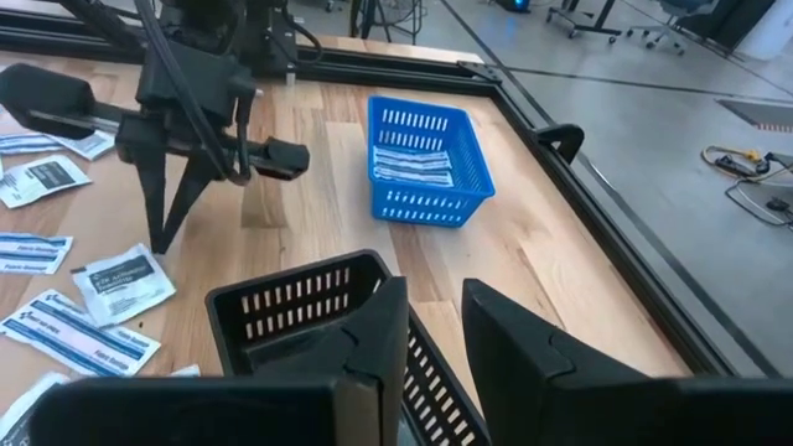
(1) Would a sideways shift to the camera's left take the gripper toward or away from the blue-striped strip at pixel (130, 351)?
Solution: toward
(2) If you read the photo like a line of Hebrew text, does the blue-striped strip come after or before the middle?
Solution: after
